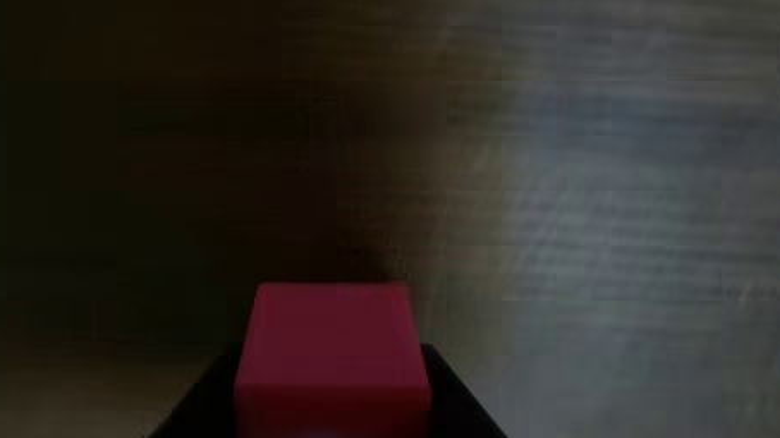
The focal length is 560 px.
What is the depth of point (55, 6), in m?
0.091
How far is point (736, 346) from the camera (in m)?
0.110
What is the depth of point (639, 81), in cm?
9.5
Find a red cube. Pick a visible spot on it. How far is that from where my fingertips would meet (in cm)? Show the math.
Where the fingertips would meet: at (325, 377), depth ≈ 9.6 cm
Red cube: at (330, 387), depth ≈ 7.3 cm
Forward = object depth − fingertip depth = 7.3 − 9.6 = -2.3 cm
Right of the fingertips ≈ 0.1 cm
Down from the fingertips ≈ -0.7 cm
Total distance = √(forward² + right² + down²) = √((-2.3)² + 0.1² + (-0.7)²) = 2.4 cm
